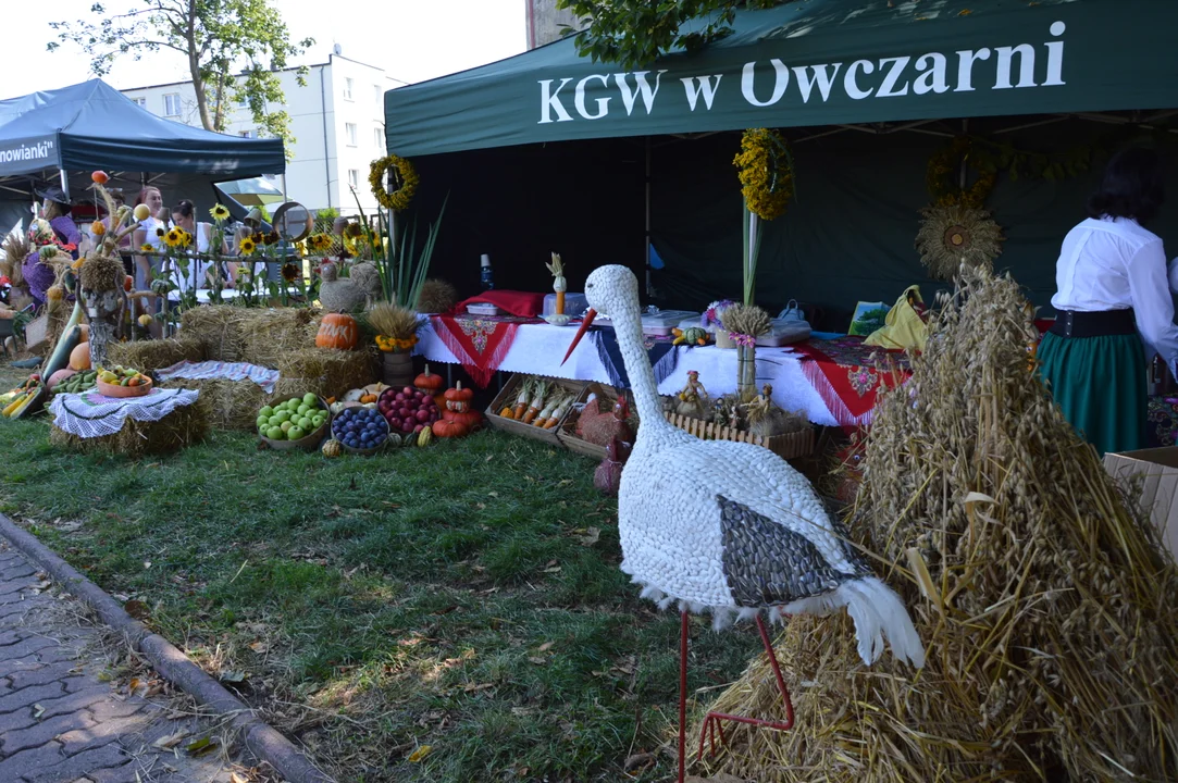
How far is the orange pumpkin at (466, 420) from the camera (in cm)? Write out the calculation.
Edge pixels: (443, 419), (482, 416)
True span ≈ 30.7 cm
Span in pixels = √((482 - 443)² + (419 - 416)²) = 39 px
Focal length ≈ 850 px
Distance = focal length × true span / span in pixels = 850 × 30.7 / 39 = 669.1 cm
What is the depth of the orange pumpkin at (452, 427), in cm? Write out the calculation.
Edge pixels: (431, 426), (468, 430)
True span ≈ 28.4 cm
Span in pixels = √((468 - 431)² + (430 - 426)²) = 37 px
Distance = focal length × true span / span in pixels = 850 × 28.4 / 37 = 652.4 cm
